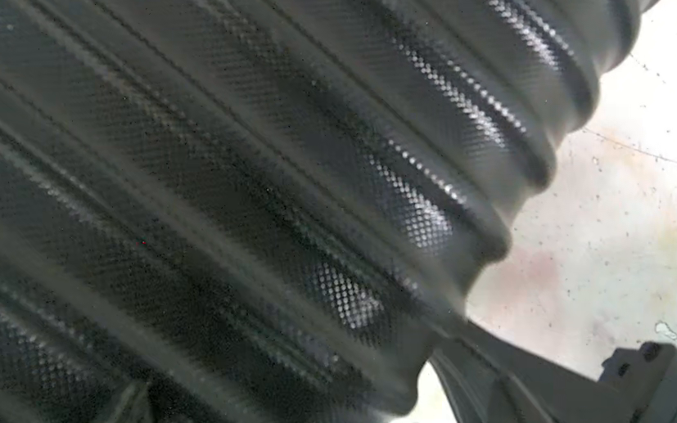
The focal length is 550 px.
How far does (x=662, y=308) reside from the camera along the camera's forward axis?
0.390m

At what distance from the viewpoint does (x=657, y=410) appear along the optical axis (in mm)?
200

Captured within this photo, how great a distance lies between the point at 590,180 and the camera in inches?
14.53

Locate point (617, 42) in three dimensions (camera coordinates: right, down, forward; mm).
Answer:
(53, -31, 103)

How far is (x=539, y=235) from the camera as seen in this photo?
1.193ft

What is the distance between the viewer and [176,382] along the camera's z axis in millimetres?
86

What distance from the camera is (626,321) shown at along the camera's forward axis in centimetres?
38.5

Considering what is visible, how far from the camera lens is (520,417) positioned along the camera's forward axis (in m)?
0.088

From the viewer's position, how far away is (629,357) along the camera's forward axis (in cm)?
23.0

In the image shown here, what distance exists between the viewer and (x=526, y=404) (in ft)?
0.294
